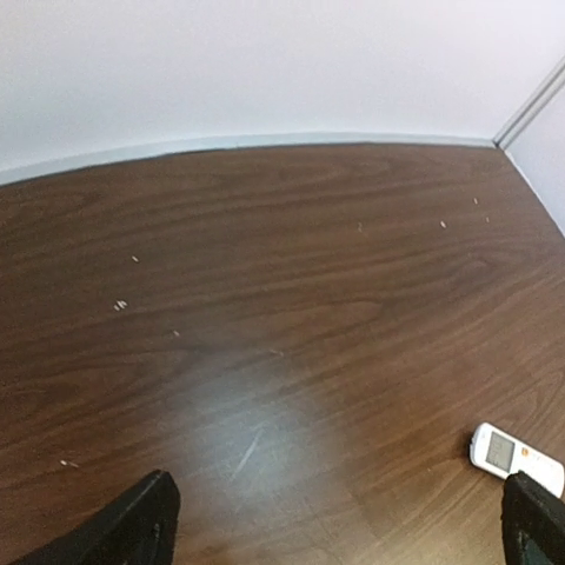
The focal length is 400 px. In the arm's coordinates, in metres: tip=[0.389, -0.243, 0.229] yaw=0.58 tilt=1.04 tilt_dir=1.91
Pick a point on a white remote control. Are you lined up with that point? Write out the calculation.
White remote control: at (496, 452)
Where the gripper would land if it went straight down: (230, 508)
Gap right in the image ≈ 0.255 m
Gap up in the image ≈ 0.053 m
Image right, in the arm's axes = (cos(yaw), sin(yaw)) = (cos(0.58), sin(0.58)) = (0.836, 0.548)
Image up, in the arm's axes = (-sin(yaw), cos(yaw)) = (-0.548, 0.836)
Move = gap right * image right + gap up * image up = 0.255 * (0.836, 0.548) + 0.053 * (-0.548, 0.836) = (0.184, 0.184) m
New position = tip + move = (0.389, -0.243) + (0.184, 0.184) = (0.573, -0.059) m
Length of the move = sqrt(0.184^2 + 0.184^2) = 0.260 m
Lined up (within 0.02 m)? 0.260 >= 0.02, so no
